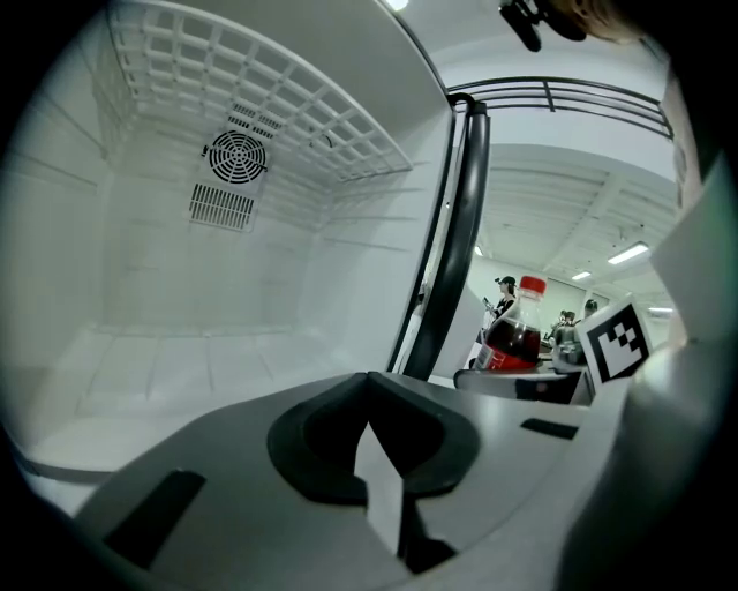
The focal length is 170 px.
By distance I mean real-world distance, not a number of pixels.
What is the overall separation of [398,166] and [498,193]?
3.322 m

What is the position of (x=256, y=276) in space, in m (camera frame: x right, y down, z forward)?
(-0.181, -0.025, 0.254)

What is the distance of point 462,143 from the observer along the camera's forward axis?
176 millimetres

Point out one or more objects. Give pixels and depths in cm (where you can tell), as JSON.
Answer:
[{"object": "wire shelf", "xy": [265, 104]}, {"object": "round fan grille", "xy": [238, 152], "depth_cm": 16.8}]

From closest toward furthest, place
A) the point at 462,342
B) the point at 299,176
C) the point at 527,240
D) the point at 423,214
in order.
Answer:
1. the point at 423,214
2. the point at 462,342
3. the point at 299,176
4. the point at 527,240

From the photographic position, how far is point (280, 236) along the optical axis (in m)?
0.266

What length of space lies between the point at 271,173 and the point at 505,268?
631.6 centimetres

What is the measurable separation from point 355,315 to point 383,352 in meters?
0.066

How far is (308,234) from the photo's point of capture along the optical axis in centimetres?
30.1

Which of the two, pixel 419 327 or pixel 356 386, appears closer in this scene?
pixel 356 386

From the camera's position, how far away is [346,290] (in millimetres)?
266

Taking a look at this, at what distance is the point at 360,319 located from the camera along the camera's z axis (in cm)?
24.6

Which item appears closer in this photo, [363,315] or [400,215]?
[400,215]

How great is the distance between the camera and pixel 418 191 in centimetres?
19.9

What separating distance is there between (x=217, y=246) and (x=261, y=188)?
108 millimetres

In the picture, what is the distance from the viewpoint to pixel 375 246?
23.5 centimetres

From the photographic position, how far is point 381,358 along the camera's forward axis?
0.224 meters

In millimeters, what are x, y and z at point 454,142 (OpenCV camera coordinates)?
(120, -206, 182)
